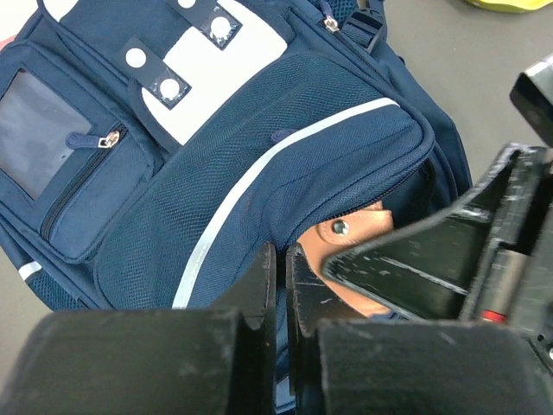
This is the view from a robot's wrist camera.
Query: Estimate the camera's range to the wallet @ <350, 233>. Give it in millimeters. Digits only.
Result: 209
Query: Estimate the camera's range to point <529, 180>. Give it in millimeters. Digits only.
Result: 157
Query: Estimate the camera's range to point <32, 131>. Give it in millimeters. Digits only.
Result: 297
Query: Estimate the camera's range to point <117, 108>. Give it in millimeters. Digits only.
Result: 288
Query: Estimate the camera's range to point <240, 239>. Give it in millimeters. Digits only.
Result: 184
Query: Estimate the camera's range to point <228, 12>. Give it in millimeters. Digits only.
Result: 279
